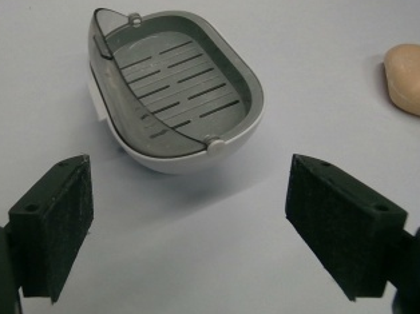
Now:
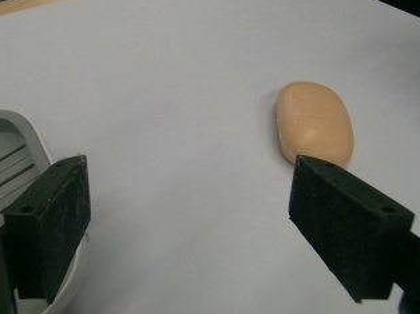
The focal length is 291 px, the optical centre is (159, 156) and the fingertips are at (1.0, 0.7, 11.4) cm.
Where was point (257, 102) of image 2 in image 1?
[362, 60]
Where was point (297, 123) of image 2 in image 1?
[410, 71]
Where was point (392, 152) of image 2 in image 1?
out of view
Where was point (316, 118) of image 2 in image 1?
out of view
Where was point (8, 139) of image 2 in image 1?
[178, 35]
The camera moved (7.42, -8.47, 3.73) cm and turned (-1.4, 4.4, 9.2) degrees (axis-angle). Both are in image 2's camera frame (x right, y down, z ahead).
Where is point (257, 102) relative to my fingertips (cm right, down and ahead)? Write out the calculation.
Same point in image 1: (362, 60)
Lens distortion: small
Corrected for the turn = (362, 60) rotated by (1.4, -4.4, -9.2) degrees = (315, 28)
Disparity in y = 28 − 102 = -74 px
Pixels from centre = 28 − 156 = -128 px
Depth = (focal length × move down − pixels from centre × move ahead) ÷ disparity = (291 × (-8.47) − (-128) × 3.73) ÷ (-74) = (-2464.77 − (-477.44)) ÷ (-74) = -1987.33 ÷ (-74) = 26.9 cm
Right of the camera = (x − centre x) × depth ÷ focal length = (257 − 159) × 26.9 ÷ 291 = 9.1 cm
Down from the camera = (y − centre y) × depth ÷ focal length = (102 − 156) × 26.9 ÷ 291 = -5.0 cm
Offset = (right, down, depth) − fingertips = (9.1, -5.0, 26.9) − (1.0, 0.7, 11.4) = (8.1, -5.7, 15.5) cm
Would the fingertips close on that exact spot? no
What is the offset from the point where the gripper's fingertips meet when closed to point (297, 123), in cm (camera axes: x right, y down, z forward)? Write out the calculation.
Same point in image 1: (410, 71)
Lens distortion: small
Corrected for the turn = (410, 71) rotated by (1.4, -4.4, -9.2) degrees = (359, 33)
Disparity in y = 33 − 123 = -90 px
Pixels from centre = 33 − 156 = -123 px
Depth = (focal length × move down − pixels from centre × move ahead) ÷ disparity = (291 × (-8.47) − (-123) × 3.73) ÷ (-90) = (-2464.77 − (-458.79)) ÷ (-90) = -2005.98 ÷ (-90) = 22.3 cm
Right of the camera = (x − centre x) × depth ÷ focal length = (297 − 159) × 22.3 ÷ 291 = 10.6 cm
Down from the camera = (y − centre y) × depth ÷ focal length = (123 − 156) × 22.3 ÷ 291 = -2.5 cm
Offset = (right, down, depth) − fingertips = (10.6, -2.5, 22.3) − (1.0, 0.7, 11.4) = (9.6, -3.2, 10.9) cm
Would the fingertips close on that exact spot? no
